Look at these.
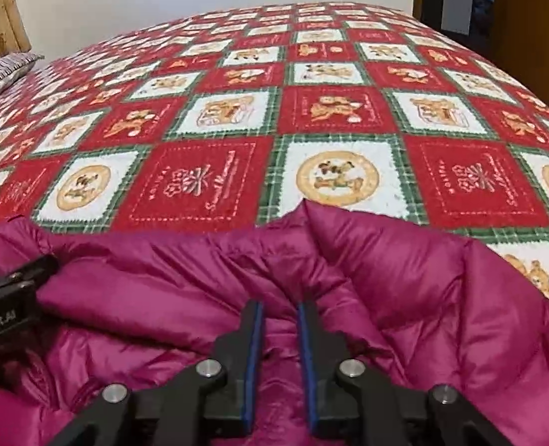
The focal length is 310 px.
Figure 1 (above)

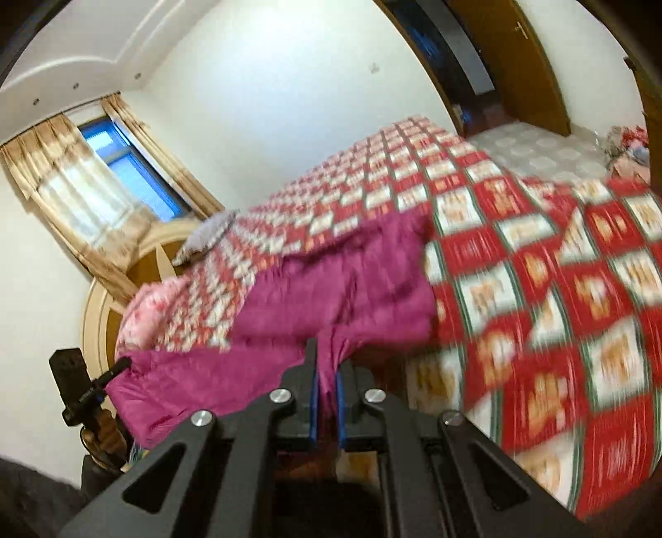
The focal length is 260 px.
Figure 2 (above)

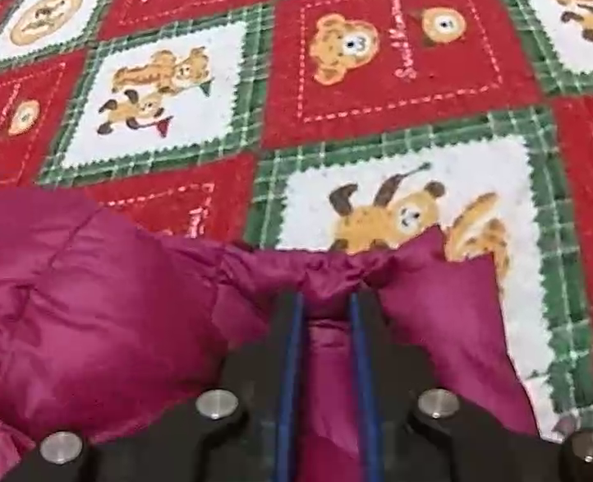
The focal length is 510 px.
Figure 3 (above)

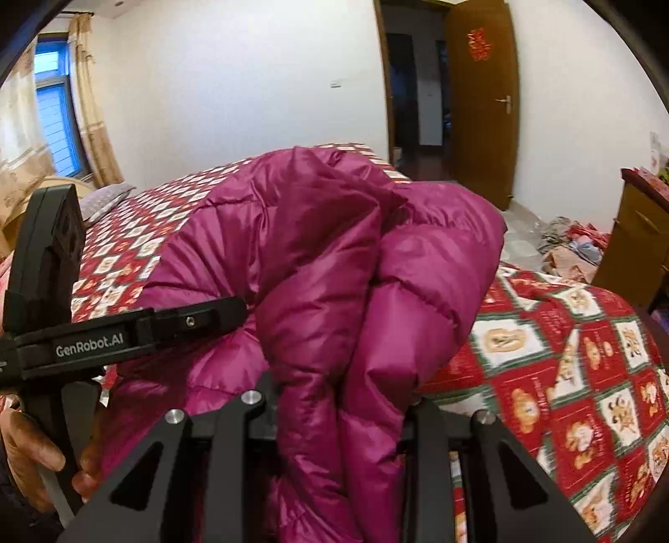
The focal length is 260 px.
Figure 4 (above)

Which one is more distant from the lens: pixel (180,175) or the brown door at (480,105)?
pixel (180,175)
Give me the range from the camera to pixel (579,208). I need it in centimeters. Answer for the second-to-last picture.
12.5 cm
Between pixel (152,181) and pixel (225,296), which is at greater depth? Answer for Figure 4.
pixel (152,181)
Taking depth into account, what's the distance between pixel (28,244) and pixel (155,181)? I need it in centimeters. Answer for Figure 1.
10.2 cm
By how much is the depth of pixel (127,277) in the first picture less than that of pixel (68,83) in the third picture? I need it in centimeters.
9.1 cm
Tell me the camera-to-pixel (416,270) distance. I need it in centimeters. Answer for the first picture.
10.8 cm
